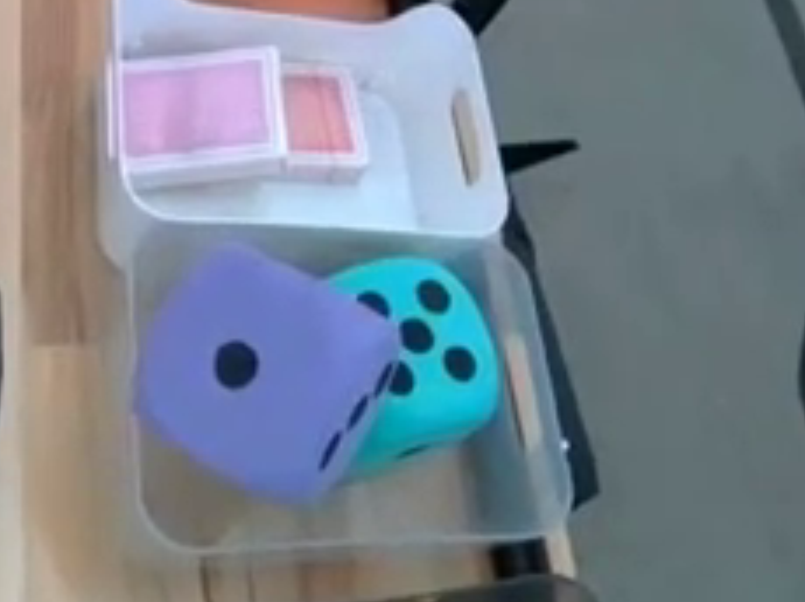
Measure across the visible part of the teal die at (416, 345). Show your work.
Actual size: about 8.4 cm
Edges: (409, 261), (426, 449)
Apparent size = sqrt((426 - 409)^2 + (449 - 261)^2) = 189 px
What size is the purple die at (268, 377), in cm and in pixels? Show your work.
Actual size: about 9.0 cm
Edges: (152, 319), (365, 425)
Apparent size = sqrt((365 - 152)^2 + (425 - 319)^2) = 238 px
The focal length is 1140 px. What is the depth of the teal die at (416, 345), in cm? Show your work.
Depth = focal length * actual size / apparent size = 1140 * 8.4 / 189 = 50.7 cm
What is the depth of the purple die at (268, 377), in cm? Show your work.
Depth = focal length * actual size / apparent size = 1140 * 9.0 / 238 = 43.1 cm
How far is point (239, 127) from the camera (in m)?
0.58
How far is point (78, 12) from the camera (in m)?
0.63
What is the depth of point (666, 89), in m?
2.11
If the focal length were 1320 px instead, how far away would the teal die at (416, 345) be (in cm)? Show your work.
Depth = focal length * actual size / apparent size = 1320 * 8.4 / 189 = 58.7 cm
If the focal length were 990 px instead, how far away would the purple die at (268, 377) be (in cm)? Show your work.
Depth = focal length * actual size / apparent size = 990 * 9.0 / 238 = 37.4 cm
